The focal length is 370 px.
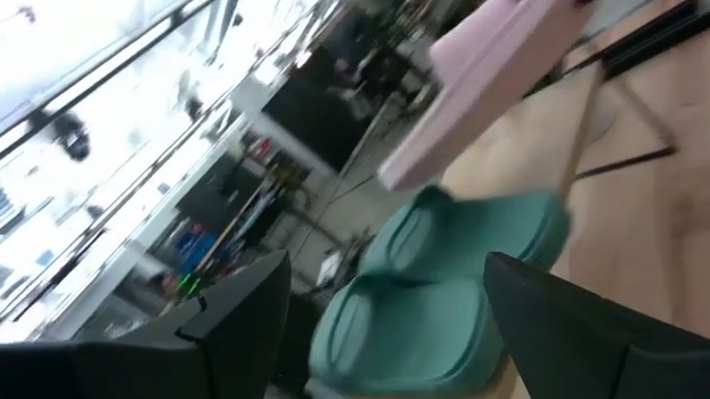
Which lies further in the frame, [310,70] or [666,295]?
[310,70]

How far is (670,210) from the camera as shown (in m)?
0.379

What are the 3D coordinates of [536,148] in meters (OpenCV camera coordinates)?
(0.187, -0.052, 0.380)

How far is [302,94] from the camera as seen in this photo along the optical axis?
467.8cm

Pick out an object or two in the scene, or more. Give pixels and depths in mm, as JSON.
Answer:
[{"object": "teal slides", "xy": [443, 278], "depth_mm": 312}]

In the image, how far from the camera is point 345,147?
186.56 inches

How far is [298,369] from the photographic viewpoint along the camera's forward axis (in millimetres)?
2378

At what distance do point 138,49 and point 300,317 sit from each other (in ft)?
7.198

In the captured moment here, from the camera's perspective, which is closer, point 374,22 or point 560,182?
point 560,182

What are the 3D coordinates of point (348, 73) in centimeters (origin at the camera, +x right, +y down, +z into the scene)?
(-8.5, -156.5, 459.4)

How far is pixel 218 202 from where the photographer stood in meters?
3.021

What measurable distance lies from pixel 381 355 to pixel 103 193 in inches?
172.89

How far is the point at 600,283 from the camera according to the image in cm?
39.0

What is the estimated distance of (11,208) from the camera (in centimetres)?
339.6

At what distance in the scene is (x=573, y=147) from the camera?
13.19 inches

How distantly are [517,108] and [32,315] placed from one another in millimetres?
4165

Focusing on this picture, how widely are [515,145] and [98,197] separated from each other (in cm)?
440.1

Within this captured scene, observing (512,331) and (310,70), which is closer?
(512,331)
